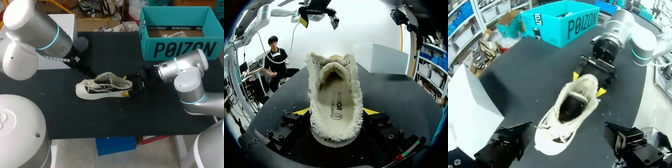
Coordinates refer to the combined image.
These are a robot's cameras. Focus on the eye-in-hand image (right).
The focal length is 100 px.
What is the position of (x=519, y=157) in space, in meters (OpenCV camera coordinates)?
(-0.037, 0.062, 0.061)

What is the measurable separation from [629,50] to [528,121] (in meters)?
0.640

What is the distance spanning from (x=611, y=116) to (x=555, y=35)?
1.271 ft

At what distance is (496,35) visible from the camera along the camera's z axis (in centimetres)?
145.8

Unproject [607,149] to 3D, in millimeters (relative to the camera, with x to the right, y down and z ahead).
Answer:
(140, 197, 222)

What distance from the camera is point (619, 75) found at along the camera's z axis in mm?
363

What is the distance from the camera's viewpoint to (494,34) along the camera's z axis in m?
1.511

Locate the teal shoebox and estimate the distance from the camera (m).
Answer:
(560, 21), 0.328 m

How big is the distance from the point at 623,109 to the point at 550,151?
0.898ft

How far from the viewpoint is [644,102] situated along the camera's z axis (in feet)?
3.351

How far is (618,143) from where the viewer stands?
0.063 metres

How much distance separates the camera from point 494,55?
4.062ft

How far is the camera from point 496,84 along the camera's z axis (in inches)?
13.72

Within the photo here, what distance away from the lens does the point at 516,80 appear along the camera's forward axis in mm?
356

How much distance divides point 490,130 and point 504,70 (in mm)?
256

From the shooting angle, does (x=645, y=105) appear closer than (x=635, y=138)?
No

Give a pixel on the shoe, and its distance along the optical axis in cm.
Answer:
(567, 108), 23.0 cm

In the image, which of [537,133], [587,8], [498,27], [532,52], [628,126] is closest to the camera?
[537,133]

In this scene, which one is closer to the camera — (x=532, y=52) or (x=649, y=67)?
(x=532, y=52)
